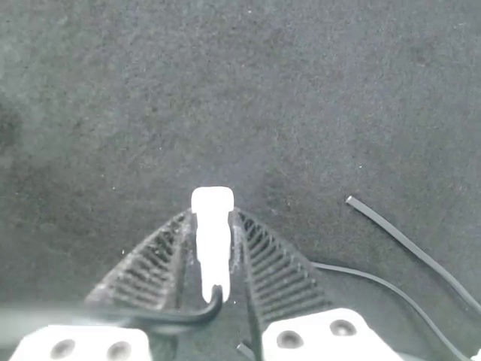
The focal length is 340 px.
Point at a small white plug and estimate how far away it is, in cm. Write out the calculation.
Position in the image: (209, 218)
Endpoints: (196, 244), (230, 244)
Size in the image = 230 - 196 = 34 px
Real size ~ 1.3 cm
Distance from the camera = focal length * real size / size in the image = 340 * 1.3 / 34 = 13.0 cm
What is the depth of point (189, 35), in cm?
17.4
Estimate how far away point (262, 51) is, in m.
0.18
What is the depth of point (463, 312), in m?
0.20
